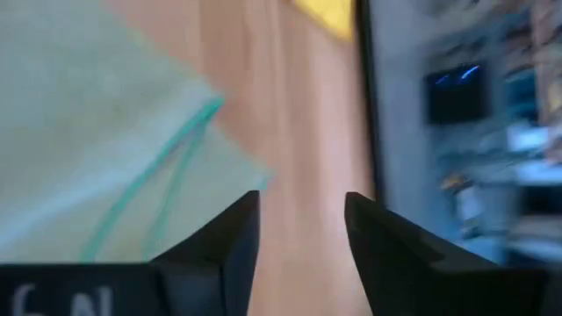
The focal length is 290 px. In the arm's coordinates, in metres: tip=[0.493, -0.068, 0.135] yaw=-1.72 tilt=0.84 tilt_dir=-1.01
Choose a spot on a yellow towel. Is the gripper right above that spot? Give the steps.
Yellow towel: at (327, 14)
Spot straight below the gripper: (179, 203)
Gap right in the image ≈ 0.152 m
Gap up in the image ≈ 0.215 m
Image right, in the arm's axes = (cos(yaw), sin(yaw)) = (cos(-1.72), sin(-1.72)) = (-0.149, -0.989)
Image up, in the arm's axes = (-sin(yaw), cos(yaw)) = (0.989, -0.149)
Move = gap right × image right + gap up × image up = 0.152 × (-0.149, -0.989) + 0.215 × (0.989, -0.149) = (0.190, -0.182) m
Goal = tip + move = (0.493, -0.068) + (0.190, -0.182) = (0.683, -0.250) m
Distance to move = √(0.190² + (-0.182)²) = 0.263 m
Lined up (within 0.02 m)? 0.263 ≥ 0.02, so no
